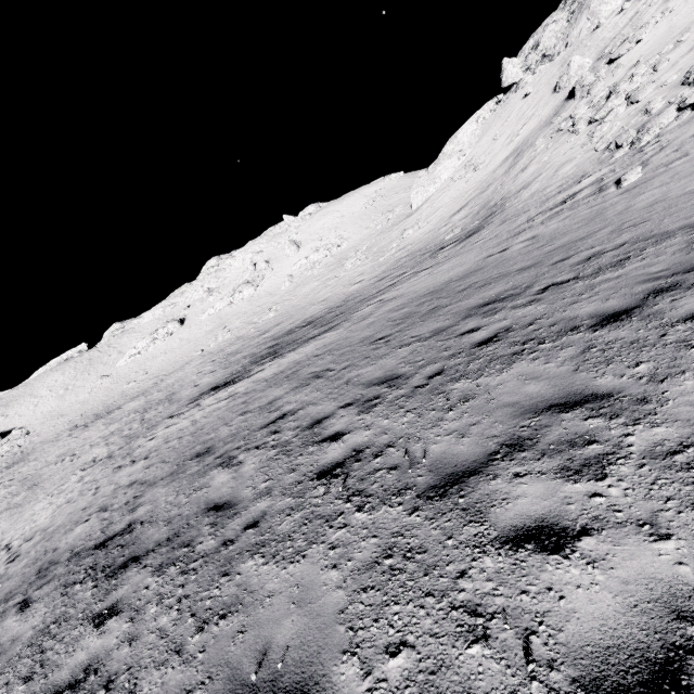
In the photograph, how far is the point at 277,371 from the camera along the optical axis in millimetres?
16172

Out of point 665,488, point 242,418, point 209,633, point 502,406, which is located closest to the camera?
point 665,488

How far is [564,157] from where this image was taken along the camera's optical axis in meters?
22.8

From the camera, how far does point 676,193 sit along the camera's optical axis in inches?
405

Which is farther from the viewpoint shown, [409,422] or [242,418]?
[242,418]

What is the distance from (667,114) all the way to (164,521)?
25335 mm

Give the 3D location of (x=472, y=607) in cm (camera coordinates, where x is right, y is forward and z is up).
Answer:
(94, 262, -197)

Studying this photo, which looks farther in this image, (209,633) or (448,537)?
(209,633)

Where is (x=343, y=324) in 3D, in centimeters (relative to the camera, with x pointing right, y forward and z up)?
(-21, 1953, 125)

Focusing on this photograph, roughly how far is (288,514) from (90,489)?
1576 centimetres

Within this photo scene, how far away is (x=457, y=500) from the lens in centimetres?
365

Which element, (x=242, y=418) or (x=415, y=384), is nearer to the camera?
(x=415, y=384)

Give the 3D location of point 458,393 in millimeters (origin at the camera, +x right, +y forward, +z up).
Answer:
(1842, 5750, -764)

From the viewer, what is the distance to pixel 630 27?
87.4 ft

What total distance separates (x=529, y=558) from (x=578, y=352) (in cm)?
347

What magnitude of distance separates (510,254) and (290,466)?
12647 mm

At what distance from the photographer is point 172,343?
189 ft

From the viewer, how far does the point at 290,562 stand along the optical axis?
402cm

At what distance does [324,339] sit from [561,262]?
10942 mm

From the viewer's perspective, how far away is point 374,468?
4.95 meters

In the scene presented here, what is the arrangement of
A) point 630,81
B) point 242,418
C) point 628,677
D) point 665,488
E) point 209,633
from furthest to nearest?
point 630,81 > point 242,418 > point 209,633 > point 665,488 > point 628,677

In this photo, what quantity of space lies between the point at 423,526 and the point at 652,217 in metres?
10.8

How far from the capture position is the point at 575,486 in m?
3.14
